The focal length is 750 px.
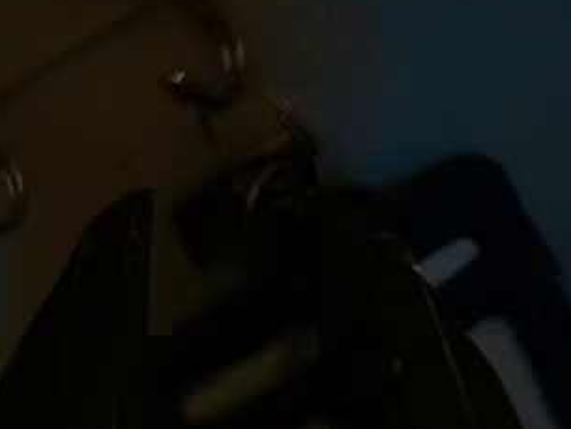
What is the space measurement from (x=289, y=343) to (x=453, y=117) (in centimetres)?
4.1

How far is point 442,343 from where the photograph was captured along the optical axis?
84 mm

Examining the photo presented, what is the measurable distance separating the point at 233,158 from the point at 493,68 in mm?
40

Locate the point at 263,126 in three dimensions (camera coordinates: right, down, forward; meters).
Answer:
(-0.003, -0.013, 0.114)

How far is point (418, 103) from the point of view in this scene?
112 mm

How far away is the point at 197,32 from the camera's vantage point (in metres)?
0.103

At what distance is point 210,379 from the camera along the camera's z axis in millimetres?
119

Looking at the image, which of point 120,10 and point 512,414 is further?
point 120,10

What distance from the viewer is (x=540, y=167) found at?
0.389ft

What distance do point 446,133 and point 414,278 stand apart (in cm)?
3.1

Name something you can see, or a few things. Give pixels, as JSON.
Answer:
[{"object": "small metal ring", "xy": [270, 180]}]

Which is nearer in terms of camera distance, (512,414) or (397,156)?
(512,414)

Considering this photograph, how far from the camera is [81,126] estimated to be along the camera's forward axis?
0.114 m

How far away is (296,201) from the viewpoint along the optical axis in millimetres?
114

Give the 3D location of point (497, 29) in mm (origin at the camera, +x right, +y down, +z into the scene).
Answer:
(28, -25, 104)

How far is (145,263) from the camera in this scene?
0.298 feet
